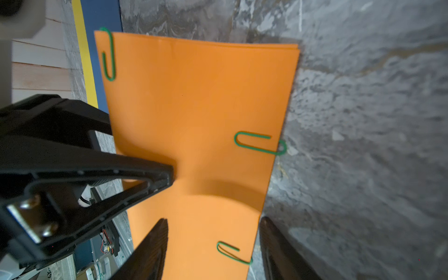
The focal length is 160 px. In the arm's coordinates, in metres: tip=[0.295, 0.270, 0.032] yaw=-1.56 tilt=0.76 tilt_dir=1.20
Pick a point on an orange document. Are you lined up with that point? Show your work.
Orange document: at (194, 97)
Where the gripper would land, going straight down: (229, 215)
Error right in the image ≈ -0.019 m
Error up in the image ≈ 0.071 m
Image right, in the arm's axes = (cos(yaw), sin(yaw)) = (cos(-1.56), sin(-1.56)) = (0.011, -1.000)
Image up, in the arm's axes = (-sin(yaw), cos(yaw)) = (1.000, 0.011)
Move = error right * image right + error up * image up = -0.019 * (0.011, -1.000) + 0.071 * (1.000, 0.011) = (0.071, 0.020) m
New position = tip + move = (0.295, 0.270) + (0.071, 0.020) = (0.366, 0.290) m
Length of the move = sqrt(0.071^2 + 0.020^2) = 0.074 m
Lined up (within 0.02 m)? 0.074 >= 0.02, so no
